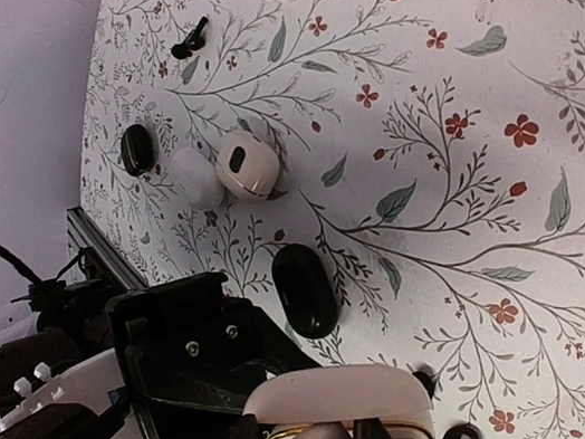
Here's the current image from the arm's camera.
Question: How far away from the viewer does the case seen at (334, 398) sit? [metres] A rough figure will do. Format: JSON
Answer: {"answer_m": 0.09}

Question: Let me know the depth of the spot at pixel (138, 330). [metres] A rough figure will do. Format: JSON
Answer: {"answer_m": 0.15}

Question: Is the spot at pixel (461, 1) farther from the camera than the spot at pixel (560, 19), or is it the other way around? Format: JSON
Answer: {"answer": "spot at pixel (461, 1)"}

